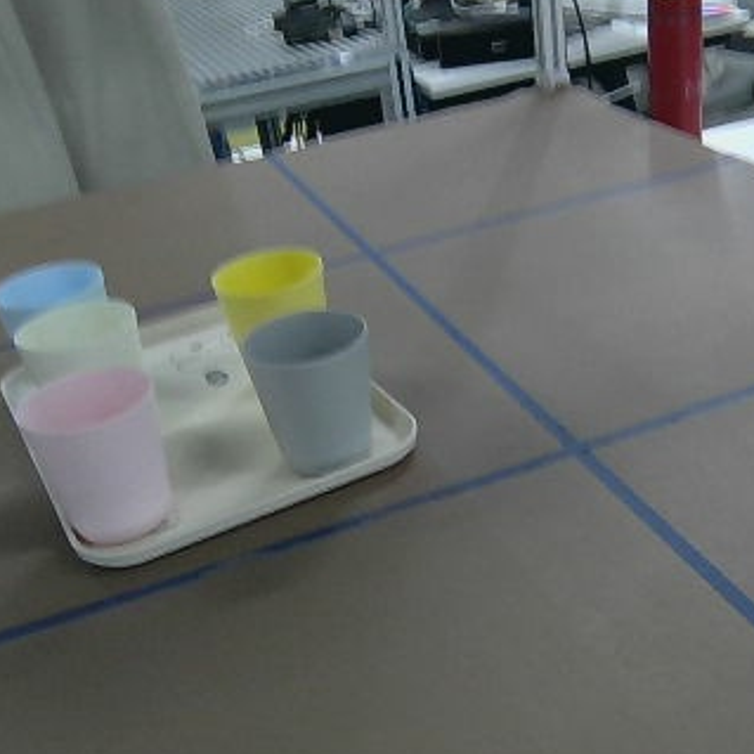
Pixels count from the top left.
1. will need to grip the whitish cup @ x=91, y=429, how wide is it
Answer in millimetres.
Looks like 68mm.
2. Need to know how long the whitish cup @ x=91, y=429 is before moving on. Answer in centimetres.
10.5cm or so.
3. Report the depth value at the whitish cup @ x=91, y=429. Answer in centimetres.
Roughly 59.5cm.
